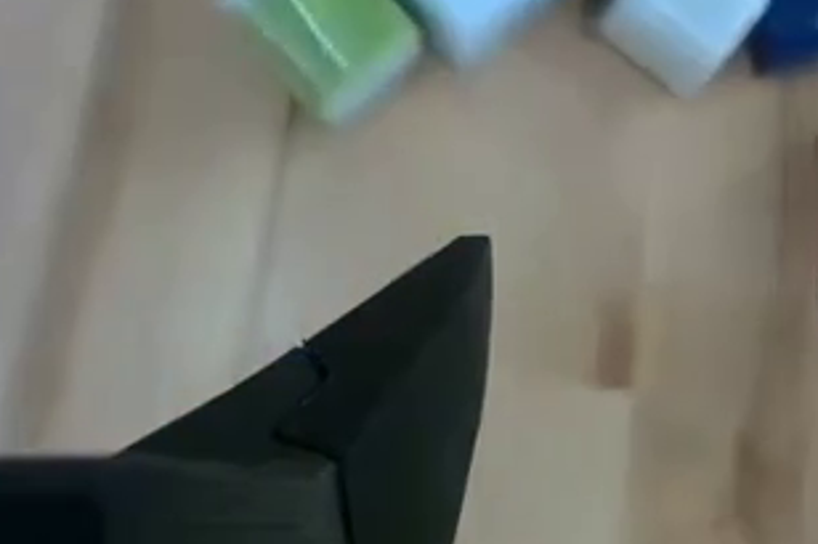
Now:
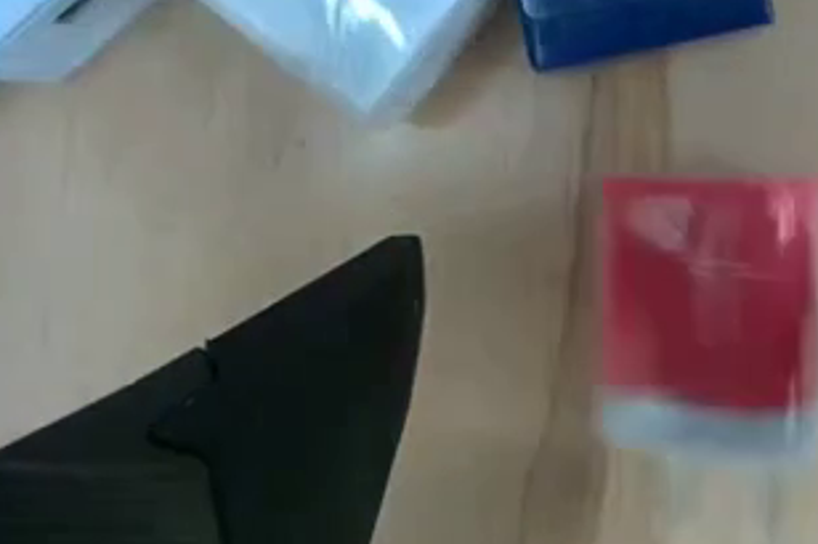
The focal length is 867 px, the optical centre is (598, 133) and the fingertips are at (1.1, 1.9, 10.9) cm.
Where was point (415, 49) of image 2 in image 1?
[727, 42]
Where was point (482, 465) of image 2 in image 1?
[733, 325]
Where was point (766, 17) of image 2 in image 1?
out of view
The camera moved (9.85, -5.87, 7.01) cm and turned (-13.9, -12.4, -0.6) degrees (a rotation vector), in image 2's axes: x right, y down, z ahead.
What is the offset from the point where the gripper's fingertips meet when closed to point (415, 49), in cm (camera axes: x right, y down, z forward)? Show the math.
In image 1: (727, 42)
Lens distortion: small
With the camera's turn undone = (727, 42) rotated by (13.9, 12.4, 0.6) degrees = (946, -192)
Parallax in x = 946 - 415 = 531 px
Pixels from centre = 946 - 598 = 348 px
Depth = (focal length * move right - pixels from centre * move ahead) / parallax = (867 * 9.85 - 348 * 7.01) / 531 = (8539.95 - 2439.48) / 531 = 6100.47 / 531 = 11.5 cm
Right of the camera = (x - centre x) * depth / focal length = (415 - 598) * 11.5 / 867 = -2.4 cm
Down from the camera = (y - centre y) * depth / focal length = (49 - 133) * 11.5 / 867 = -1.1 cm
Offset = (right, down, depth) - fingertips = (-2.4, -1.1, 11.5) - (1.1, 1.9, 10.9) = (-3.5, -3.0, 0.6) cm
Would the fingertips close on that exact spot? no
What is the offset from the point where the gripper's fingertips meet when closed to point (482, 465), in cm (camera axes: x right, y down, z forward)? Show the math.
In image 1: (733, 325)
Lens distortion: small
With the camera's turn undone = (733, 325) rotated by (13.9, 12.4, 0.6) degrees = (929, 118)
Parallax in x = 929 - 482 = 447 px
Pixels from centre = 929 - 598 = 331 px
Depth = (focal length * move right - pixels from centre * move ahead) / parallax = (867 * 9.85 - 331 * 7.01) / 447 = (8539.95 - 2320.31) / 447 = 6219.64 / 447 = 13.9 cm
Right of the camera = (x - centre x) * depth / focal length = (482 - 598) * 13.9 / 867 = -1.9 cm
Down from the camera = (y - centre y) * depth / focal length = (465 - 133) * 13.9 / 867 = 5.3 cm
Offset = (right, down, depth) - fingertips = (-1.9, 5.3, 13.9) - (1.1, 1.9, 10.9) = (-3.0, 3.4, 3.0) cm
Would the fingertips close on that exact spot? no
